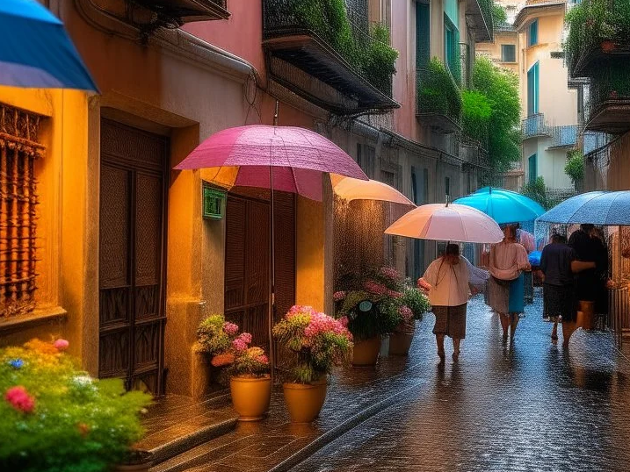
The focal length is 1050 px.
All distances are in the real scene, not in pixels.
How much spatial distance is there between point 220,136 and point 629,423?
490 cm

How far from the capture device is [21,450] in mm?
3847

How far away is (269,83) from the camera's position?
13.5 metres

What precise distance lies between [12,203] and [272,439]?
3.03 meters

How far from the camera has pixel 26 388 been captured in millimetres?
4415

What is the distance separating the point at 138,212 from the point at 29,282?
2443mm

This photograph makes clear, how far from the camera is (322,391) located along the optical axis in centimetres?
989

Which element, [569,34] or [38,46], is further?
[569,34]

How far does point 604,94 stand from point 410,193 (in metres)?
5.14

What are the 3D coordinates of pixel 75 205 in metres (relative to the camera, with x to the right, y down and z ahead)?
(-1.93, -0.24, 8.44)

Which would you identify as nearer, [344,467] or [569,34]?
[344,467]

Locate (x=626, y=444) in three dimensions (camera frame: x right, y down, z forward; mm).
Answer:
(2758, 1845, 9290)

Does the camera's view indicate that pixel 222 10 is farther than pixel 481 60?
No

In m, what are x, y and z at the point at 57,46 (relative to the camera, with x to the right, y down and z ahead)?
(-0.92, -0.68, 3.75)

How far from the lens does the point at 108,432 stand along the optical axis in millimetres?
4195

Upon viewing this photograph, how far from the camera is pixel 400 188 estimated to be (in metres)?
22.3

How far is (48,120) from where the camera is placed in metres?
8.26

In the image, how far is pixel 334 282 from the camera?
16.2m

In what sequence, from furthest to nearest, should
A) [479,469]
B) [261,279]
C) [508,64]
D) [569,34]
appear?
[508,64], [569,34], [261,279], [479,469]

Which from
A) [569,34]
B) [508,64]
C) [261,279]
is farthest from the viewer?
[508,64]

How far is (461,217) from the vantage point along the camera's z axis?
48.4ft

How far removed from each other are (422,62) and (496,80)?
13822mm

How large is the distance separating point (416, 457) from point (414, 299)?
7.19 meters
